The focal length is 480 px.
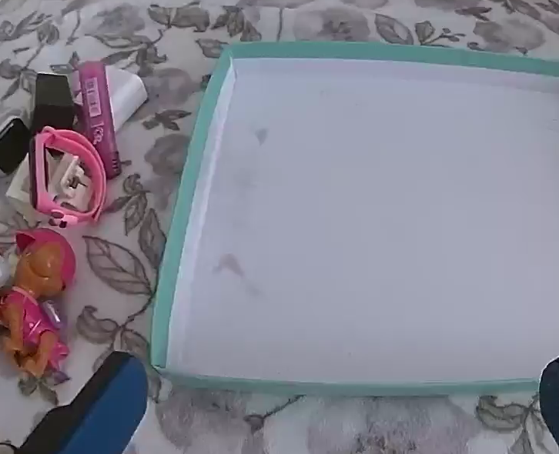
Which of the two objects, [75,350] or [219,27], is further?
[219,27]

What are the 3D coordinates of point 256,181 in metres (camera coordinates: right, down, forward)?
(-0.015, -0.028, 0.294)

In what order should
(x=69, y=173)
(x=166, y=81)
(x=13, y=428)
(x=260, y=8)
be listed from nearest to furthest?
(x=13, y=428), (x=69, y=173), (x=166, y=81), (x=260, y=8)

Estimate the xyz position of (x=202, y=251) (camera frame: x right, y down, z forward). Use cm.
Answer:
(-4.5, 1.4, 27.1)

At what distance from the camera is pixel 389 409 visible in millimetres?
216

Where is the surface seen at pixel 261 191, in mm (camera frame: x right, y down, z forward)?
(-11, -21, 290)

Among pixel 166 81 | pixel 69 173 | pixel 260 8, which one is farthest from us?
pixel 260 8

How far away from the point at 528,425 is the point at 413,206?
0.469 feet

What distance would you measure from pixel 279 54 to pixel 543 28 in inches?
10.36

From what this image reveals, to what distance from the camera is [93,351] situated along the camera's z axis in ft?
0.808

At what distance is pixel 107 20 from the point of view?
1.375ft

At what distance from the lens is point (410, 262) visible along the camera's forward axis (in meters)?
0.256

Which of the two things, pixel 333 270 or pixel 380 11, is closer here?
pixel 333 270

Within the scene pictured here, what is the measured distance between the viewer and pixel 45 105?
295 mm

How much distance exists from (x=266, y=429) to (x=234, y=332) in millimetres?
54

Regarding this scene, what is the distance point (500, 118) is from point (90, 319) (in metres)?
0.304

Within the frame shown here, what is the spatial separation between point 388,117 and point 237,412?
215 mm

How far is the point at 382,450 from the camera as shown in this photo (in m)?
0.206

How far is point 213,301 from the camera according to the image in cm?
25.5

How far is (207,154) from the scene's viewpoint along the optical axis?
30.3 cm

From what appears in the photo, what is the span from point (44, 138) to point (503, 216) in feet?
0.953

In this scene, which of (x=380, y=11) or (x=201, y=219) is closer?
(x=201, y=219)

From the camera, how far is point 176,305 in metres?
0.251
